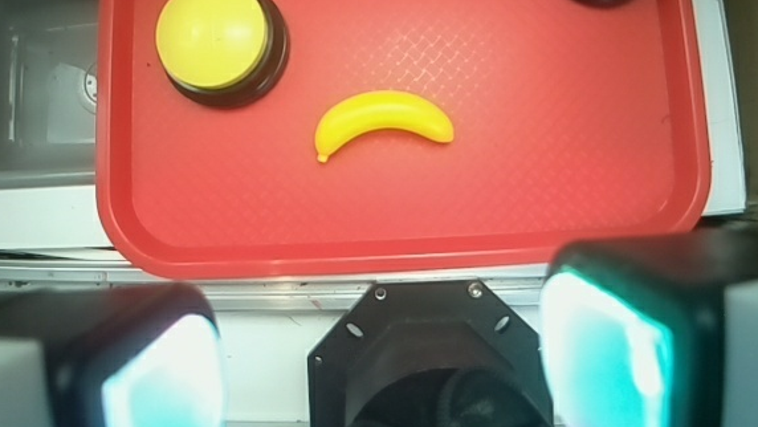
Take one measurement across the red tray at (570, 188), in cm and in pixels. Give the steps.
Actual span ≈ 41.4 cm
Edge pixels: (98, 66), (696, 41)
Span in the image = sqrt((696 - 98)^2 + (66 - 41)^2) = 599 px
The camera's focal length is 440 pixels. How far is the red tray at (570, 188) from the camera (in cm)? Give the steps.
Depth = focal length * actual span / span in the image = 440 * 41.4 / 599 = 30.4 cm
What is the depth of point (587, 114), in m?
0.30
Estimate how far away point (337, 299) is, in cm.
29.1
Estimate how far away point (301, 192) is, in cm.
29.8
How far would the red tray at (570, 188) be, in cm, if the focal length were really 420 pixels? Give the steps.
Depth = focal length * actual span / span in the image = 420 * 41.4 / 599 = 29.0 cm
